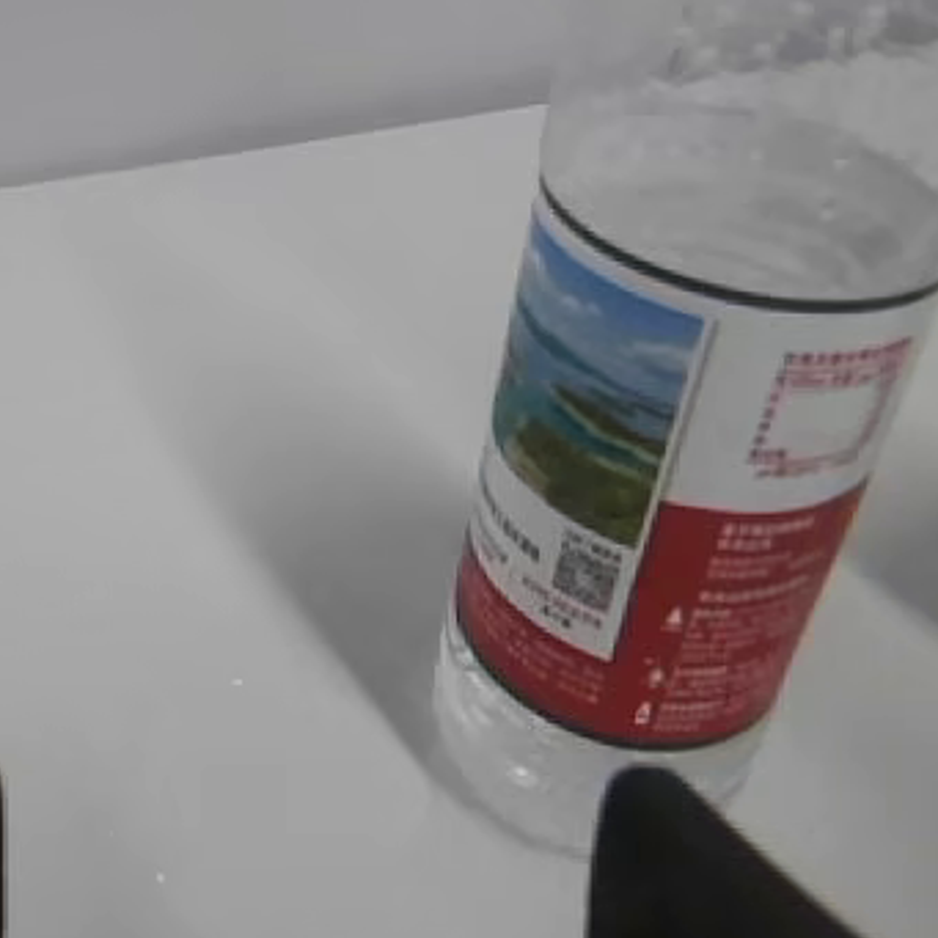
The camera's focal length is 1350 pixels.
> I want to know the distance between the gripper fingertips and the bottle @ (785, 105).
11.2 cm.
